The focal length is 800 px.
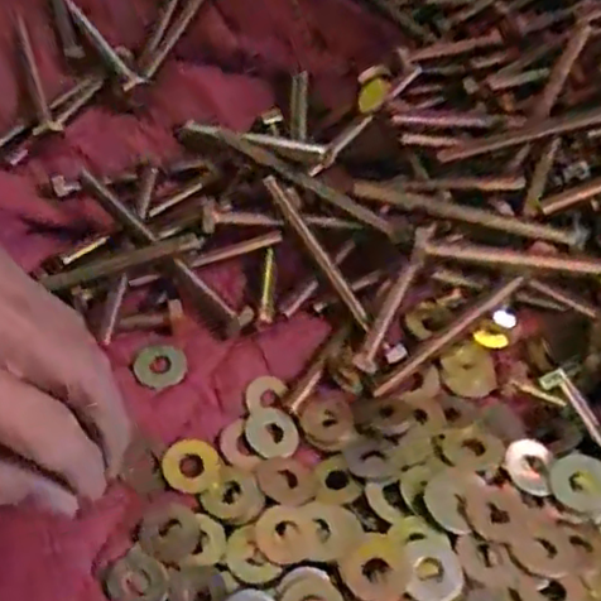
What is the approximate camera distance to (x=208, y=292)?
0.381 metres

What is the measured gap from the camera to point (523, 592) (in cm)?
31.8

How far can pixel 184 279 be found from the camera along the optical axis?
0.380m

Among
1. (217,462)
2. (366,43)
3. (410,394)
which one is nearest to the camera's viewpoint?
(217,462)

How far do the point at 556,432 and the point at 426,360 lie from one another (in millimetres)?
63

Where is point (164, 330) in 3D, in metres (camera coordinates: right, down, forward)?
(-0.064, 0.014, 0.370)

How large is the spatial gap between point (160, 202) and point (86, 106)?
0.090 metres

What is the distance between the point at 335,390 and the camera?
1.225 ft

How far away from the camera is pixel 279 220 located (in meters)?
0.397

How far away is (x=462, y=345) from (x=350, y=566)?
13.0 cm

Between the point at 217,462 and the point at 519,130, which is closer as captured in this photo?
the point at 217,462

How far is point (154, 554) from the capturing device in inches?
12.51

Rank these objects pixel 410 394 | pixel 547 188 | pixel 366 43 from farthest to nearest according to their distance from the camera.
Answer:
pixel 366 43 > pixel 547 188 > pixel 410 394

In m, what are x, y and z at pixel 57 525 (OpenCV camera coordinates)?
(-0.100, 0.093, 0.314)

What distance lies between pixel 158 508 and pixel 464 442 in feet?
0.447

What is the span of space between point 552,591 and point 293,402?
0.127 meters

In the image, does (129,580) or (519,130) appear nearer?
(129,580)

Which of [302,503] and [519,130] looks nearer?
[302,503]

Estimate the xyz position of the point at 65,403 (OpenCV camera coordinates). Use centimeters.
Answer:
(-7.7, 3.4, 25.4)

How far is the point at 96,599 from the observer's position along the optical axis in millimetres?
306

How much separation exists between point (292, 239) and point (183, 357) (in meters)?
0.079

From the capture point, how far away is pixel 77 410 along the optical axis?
0.257 m

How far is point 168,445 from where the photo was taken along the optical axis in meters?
0.342
